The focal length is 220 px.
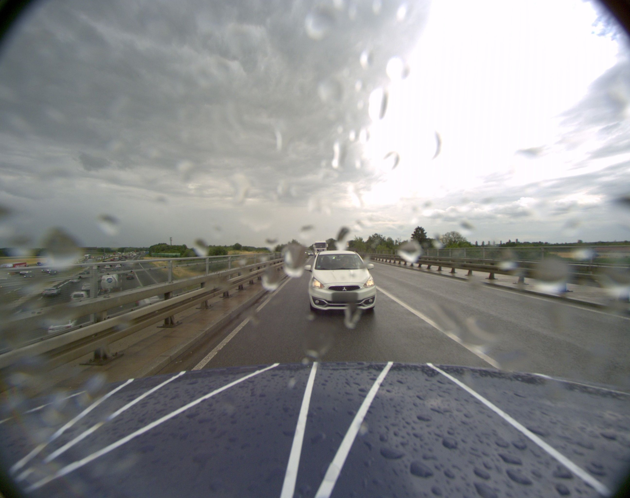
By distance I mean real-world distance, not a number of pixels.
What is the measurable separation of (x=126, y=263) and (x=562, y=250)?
105135 millimetres

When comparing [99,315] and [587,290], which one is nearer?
[99,315]

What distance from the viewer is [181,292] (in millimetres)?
4625

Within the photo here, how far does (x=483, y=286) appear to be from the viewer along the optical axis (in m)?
8.58

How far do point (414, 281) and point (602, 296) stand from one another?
554cm

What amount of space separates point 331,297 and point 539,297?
6.22 meters

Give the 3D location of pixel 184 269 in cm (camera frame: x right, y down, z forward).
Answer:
(-382, 51, 641)

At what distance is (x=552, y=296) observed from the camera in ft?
21.6

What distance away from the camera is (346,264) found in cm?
754

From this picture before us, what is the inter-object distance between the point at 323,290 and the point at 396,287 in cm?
522

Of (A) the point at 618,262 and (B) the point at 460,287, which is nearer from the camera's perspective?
(B) the point at 460,287

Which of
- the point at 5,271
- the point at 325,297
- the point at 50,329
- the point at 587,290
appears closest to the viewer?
the point at 50,329

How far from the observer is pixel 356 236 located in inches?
3080

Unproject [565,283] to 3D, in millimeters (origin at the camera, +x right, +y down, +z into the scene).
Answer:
(7039, 915, 6256)

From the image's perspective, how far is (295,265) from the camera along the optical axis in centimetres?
2247

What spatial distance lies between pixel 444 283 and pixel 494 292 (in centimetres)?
216

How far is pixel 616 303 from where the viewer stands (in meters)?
5.67

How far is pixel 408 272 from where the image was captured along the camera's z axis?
1464 cm

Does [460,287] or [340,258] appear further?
[460,287]

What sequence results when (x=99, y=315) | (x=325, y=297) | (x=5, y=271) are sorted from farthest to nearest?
(x=5, y=271), (x=325, y=297), (x=99, y=315)

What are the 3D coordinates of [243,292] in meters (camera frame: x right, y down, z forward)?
(-2.72, 1.54, 8.24)

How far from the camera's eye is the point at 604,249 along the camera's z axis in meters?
8.11

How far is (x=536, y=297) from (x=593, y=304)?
1088 mm
